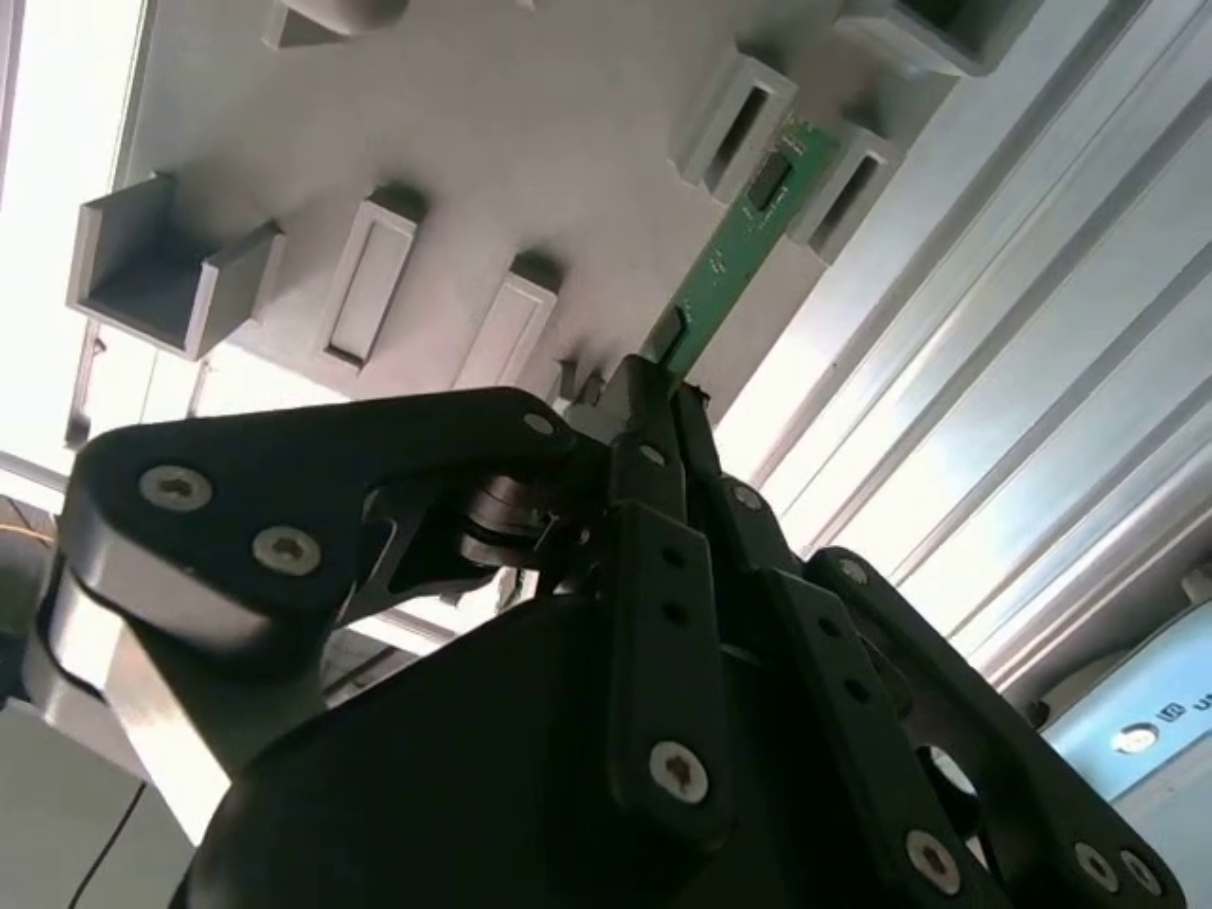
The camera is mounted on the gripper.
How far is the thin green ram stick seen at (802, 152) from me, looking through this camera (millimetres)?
About 152 millimetres
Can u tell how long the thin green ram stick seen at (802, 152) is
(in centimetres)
About 5.7 centimetres
